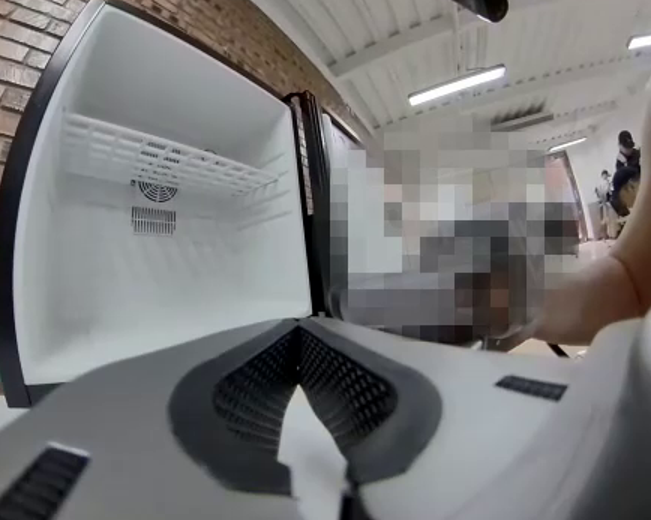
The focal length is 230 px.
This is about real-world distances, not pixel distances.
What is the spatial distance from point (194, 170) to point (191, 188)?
0.087m

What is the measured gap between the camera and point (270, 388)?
92 mm

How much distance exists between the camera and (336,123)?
48.5 cm

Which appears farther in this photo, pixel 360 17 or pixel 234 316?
pixel 360 17

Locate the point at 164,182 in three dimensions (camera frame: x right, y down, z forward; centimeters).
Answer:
(-28.3, -12.9, 31.8)

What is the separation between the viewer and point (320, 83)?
1.470 metres

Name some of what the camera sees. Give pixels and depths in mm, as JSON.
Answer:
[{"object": "small fridge", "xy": [153, 267], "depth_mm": 334}]

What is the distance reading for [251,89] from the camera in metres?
0.309

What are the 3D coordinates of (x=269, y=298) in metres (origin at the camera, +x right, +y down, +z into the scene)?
(-0.106, 0.077, 0.432)

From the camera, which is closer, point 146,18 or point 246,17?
point 146,18

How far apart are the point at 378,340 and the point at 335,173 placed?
0.375 metres

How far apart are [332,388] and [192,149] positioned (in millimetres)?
307

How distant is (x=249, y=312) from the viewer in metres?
0.455

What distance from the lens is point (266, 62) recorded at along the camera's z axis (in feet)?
2.836

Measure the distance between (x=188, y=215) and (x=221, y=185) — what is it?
94mm

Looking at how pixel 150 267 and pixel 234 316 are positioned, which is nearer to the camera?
pixel 150 267

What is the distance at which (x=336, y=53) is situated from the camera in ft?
5.564

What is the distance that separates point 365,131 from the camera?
257.2 centimetres
